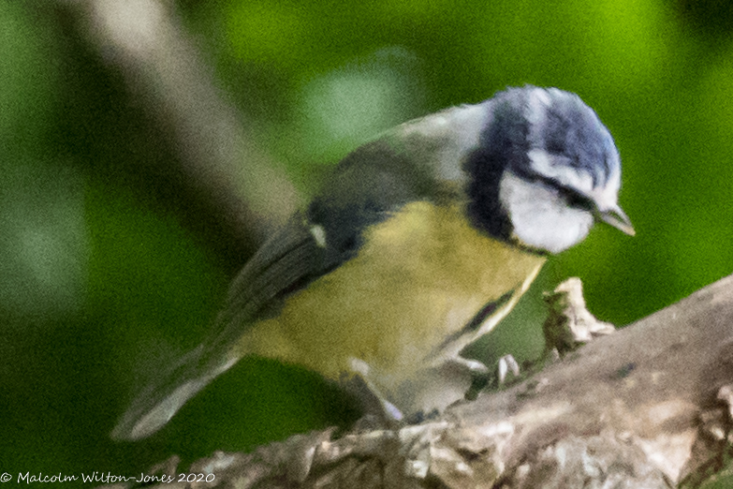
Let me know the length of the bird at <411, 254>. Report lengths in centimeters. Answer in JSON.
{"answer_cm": 10.5}
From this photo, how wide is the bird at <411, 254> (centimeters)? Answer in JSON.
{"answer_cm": 4.5}
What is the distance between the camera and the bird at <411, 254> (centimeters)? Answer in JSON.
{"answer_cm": 15.8}
